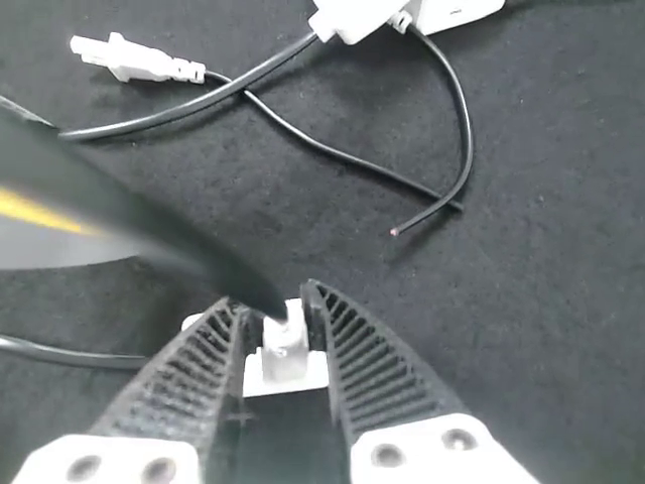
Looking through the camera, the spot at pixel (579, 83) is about 8.3 in away.
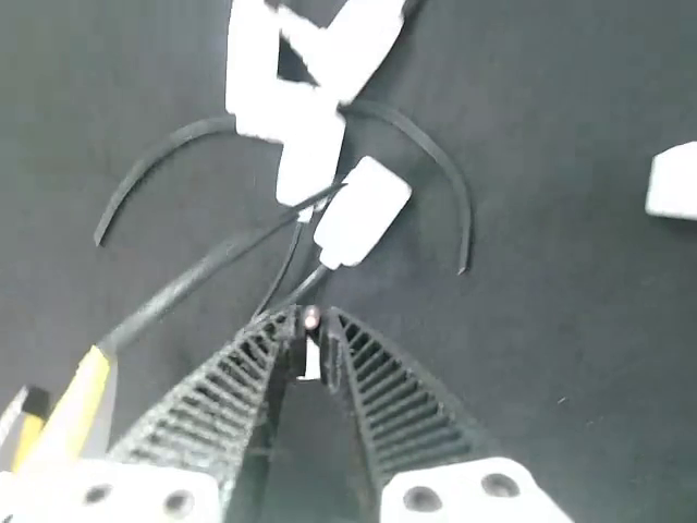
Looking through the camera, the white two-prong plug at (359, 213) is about 10.0 in away.
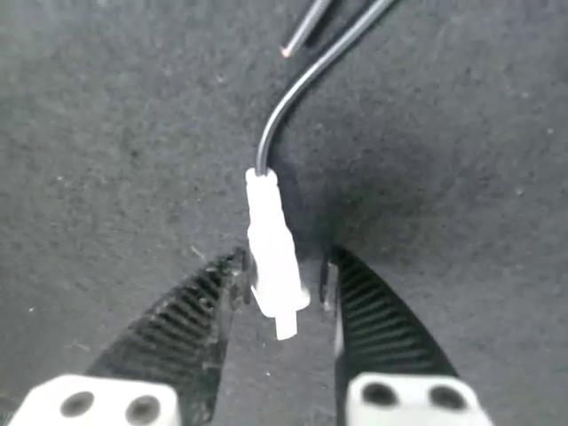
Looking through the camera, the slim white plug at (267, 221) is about 4.4 in away.
